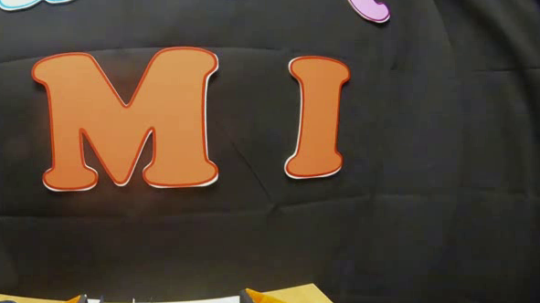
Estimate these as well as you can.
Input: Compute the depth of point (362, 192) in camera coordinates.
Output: around 78.4 centimeters
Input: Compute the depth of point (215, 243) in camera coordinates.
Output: around 64.2 centimeters
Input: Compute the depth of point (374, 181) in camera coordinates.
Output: around 79.3 centimeters
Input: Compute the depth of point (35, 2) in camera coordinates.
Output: around 37.8 centimeters
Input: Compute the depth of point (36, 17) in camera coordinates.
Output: around 38.5 centimeters
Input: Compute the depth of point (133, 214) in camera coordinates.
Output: around 54.7 centimeters
